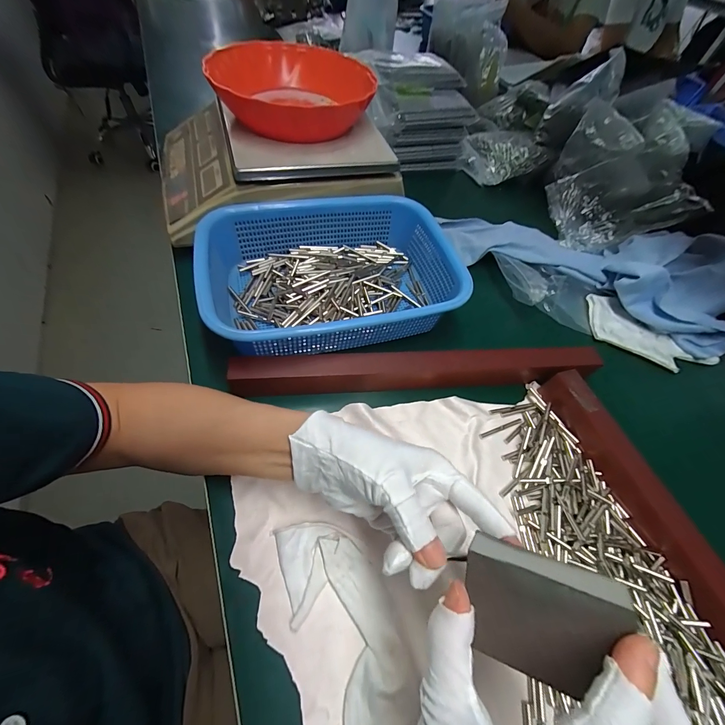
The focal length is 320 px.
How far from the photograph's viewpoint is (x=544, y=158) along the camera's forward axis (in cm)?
58.4

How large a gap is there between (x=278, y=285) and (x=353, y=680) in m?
0.378

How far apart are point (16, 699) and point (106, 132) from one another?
2393 mm

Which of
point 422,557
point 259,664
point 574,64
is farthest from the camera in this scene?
point 574,64

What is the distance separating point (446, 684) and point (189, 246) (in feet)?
1.523

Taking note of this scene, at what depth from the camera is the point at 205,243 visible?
39.5 cm

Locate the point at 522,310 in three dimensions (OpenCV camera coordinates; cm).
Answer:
(22.4, -7.2, 44.3)

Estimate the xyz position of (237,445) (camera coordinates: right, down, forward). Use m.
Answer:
(-0.095, 0.063, 0.241)

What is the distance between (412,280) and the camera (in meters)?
0.444

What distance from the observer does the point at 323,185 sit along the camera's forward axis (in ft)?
1.296

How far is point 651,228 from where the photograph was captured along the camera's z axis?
482 millimetres

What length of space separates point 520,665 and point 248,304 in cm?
38.2

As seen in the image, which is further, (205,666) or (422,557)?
(205,666)

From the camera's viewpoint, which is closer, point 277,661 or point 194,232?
point 277,661

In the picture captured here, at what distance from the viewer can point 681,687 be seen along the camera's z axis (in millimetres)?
225

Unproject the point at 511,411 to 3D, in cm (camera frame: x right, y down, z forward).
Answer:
(16.4, 5.4, 34.7)

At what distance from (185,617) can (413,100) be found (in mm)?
797

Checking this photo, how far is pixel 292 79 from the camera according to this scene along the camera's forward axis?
456 millimetres

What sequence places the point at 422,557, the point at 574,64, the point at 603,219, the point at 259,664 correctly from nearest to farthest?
the point at 422,557 < the point at 259,664 < the point at 603,219 < the point at 574,64

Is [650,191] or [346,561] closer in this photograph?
[346,561]

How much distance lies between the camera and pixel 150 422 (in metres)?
0.251

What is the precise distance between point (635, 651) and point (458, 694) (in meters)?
0.078

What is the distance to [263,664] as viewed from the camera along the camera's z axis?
21.8 cm
